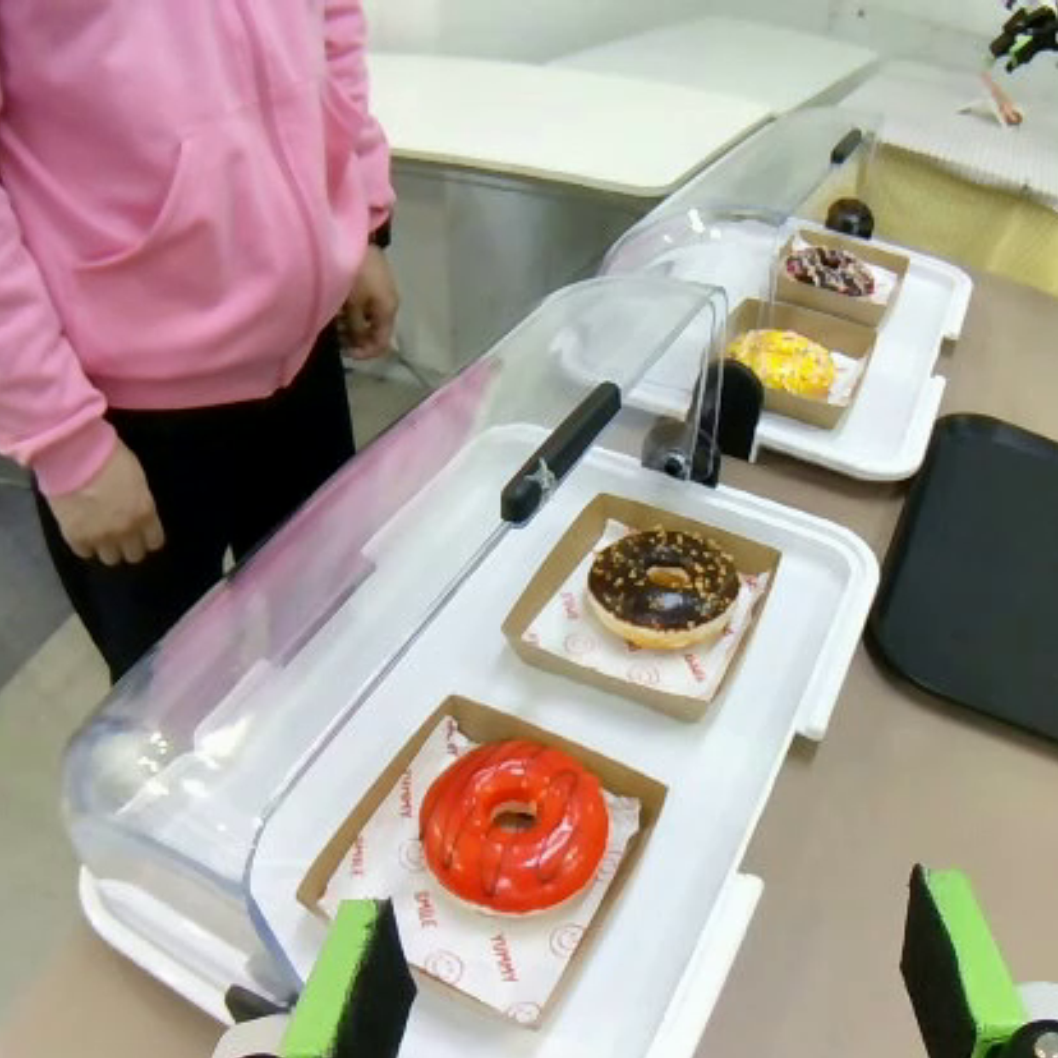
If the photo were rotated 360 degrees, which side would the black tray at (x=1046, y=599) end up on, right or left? Right.
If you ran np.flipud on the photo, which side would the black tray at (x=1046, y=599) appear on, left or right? Right.
